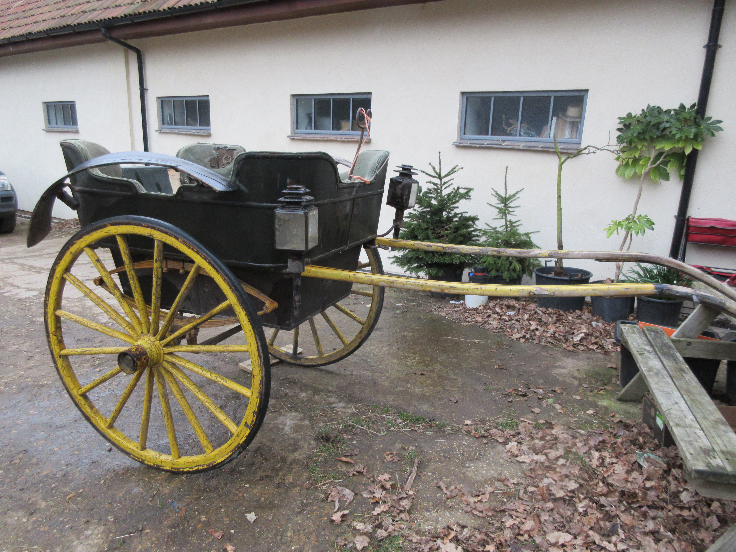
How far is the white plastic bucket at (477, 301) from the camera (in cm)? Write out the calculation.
Edges: (464, 299), (487, 301)
Physical size ≈ 24.4 cm
Size in the image = √((487 - 464)² + (301 - 299)²) = 23 px
Focal length ≈ 490 px
Distance from the camera = focal length × physical size / size in the image = 490 × 24.4 / 23 = 519.8 cm
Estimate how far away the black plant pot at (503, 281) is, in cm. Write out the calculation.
Edges: (488, 277), (521, 280)
Physical size ≈ 35.3 cm
Size in the image = √((521 - 488)² + (280 - 277)²) = 33 px
Distance from the camera = focal length × physical size / size in the image = 490 × 35.3 / 33 = 524.2 cm
